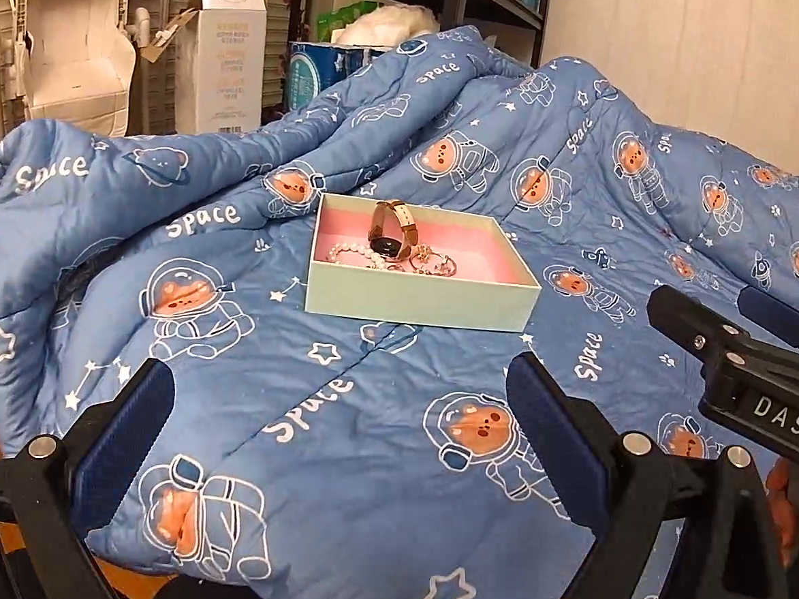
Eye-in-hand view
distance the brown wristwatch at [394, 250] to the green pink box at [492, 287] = 13.3 cm
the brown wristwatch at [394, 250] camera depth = 43.6 cm
